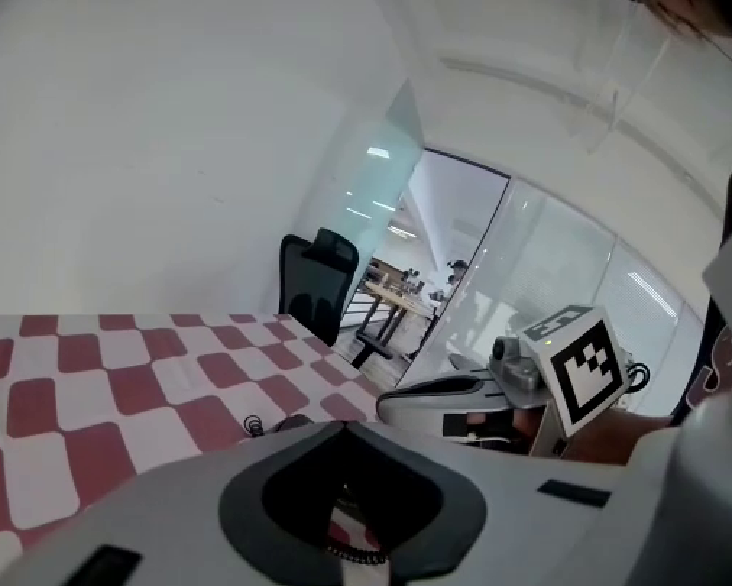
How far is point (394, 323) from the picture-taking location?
313.7cm

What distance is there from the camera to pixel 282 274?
3.281 feet

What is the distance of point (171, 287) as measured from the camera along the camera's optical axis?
0.748 meters

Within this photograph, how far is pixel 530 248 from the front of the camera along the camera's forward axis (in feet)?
5.612

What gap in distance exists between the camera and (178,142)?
21.18 inches

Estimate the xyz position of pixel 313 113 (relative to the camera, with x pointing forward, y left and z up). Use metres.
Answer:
(0.947, 0.245, 0.934)

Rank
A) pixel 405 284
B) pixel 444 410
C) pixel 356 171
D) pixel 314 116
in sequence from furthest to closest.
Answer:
pixel 405 284 → pixel 356 171 → pixel 314 116 → pixel 444 410

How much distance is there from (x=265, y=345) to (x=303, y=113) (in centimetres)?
112.0

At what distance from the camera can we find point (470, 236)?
2349 millimetres

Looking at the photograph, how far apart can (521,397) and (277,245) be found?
4.199 feet

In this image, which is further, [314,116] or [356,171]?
[356,171]

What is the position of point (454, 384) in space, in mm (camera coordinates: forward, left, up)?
(194, -87, -86)

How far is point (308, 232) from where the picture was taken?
135.3 centimetres

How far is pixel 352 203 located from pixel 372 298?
205.2cm

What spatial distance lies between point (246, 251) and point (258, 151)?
0.493 metres

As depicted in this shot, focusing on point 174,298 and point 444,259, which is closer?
point 174,298

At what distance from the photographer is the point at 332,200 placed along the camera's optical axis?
4.565 ft
